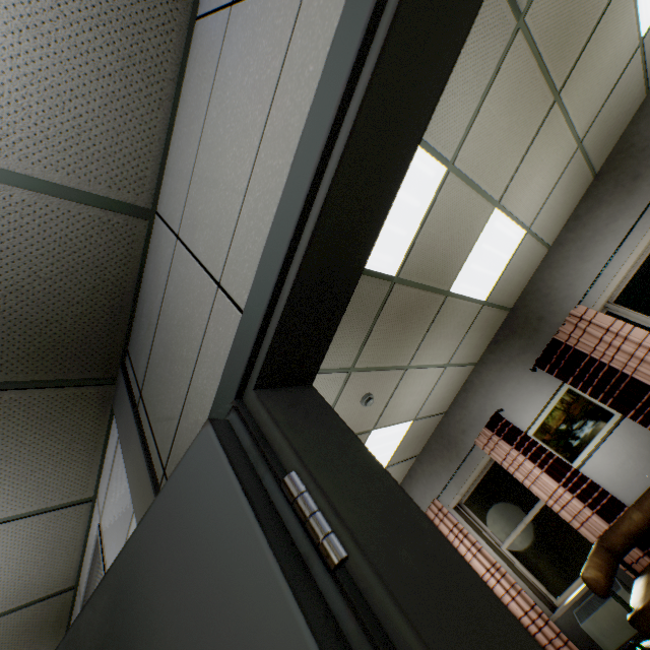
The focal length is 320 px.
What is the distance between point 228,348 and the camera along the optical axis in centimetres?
95

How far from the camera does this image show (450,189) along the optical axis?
2.77 m

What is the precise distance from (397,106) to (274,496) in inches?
32.9

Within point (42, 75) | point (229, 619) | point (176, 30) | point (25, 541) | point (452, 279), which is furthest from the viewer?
point (452, 279)

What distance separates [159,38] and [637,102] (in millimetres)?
5404

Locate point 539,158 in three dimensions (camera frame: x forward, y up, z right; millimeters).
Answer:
(3334, 1703, 2204)

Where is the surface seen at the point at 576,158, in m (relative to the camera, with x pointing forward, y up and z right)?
(3.78, 1.93, 2.92)

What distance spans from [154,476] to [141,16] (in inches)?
71.4

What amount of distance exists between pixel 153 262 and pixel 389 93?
1362mm

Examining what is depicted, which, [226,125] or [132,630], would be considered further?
[226,125]

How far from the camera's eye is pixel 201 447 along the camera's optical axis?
2.50ft

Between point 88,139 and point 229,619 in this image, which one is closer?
point 229,619

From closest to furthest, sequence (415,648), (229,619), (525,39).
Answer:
1. (415,648)
2. (229,619)
3. (525,39)

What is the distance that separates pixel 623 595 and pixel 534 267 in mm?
4113

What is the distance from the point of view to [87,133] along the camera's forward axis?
132cm

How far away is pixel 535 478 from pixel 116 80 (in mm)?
5736

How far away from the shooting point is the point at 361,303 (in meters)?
2.85

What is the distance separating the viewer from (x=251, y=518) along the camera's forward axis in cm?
61

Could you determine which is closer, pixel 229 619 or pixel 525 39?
pixel 229 619

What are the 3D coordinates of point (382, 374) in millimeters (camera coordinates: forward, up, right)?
(3695, -560, 652)

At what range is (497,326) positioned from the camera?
5.00 metres

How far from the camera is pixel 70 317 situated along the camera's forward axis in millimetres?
1614

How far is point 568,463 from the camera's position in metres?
4.24
